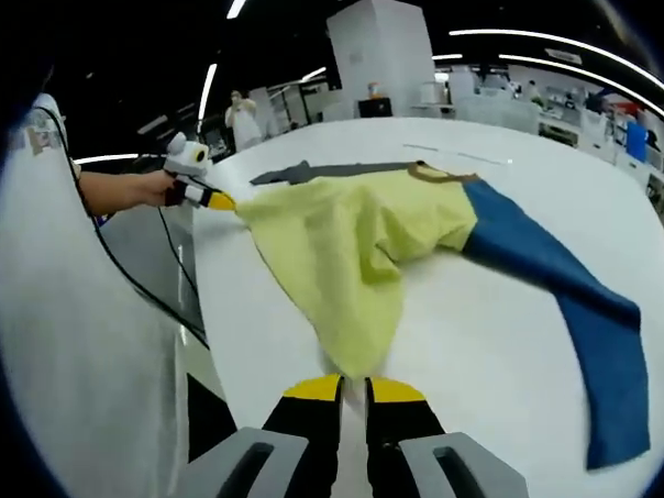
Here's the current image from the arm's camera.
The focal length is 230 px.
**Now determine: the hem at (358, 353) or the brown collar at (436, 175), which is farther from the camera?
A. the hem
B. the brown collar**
B

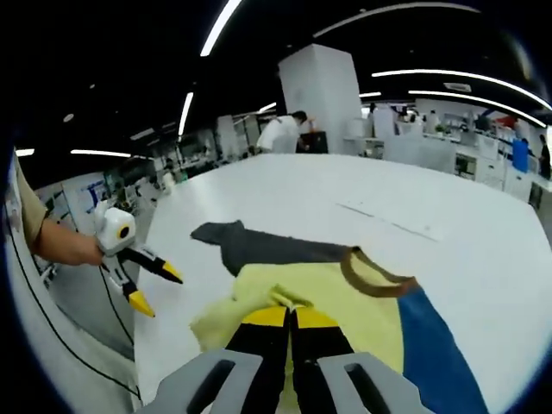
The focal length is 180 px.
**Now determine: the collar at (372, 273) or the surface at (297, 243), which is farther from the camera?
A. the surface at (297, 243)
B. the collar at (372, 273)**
A

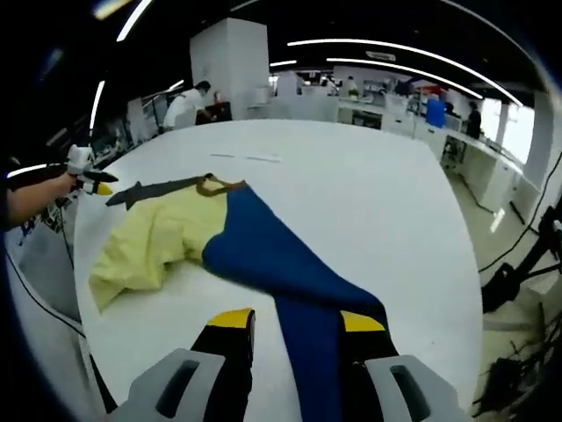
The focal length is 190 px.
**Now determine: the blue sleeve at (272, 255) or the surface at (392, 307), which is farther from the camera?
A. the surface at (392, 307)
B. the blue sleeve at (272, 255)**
B

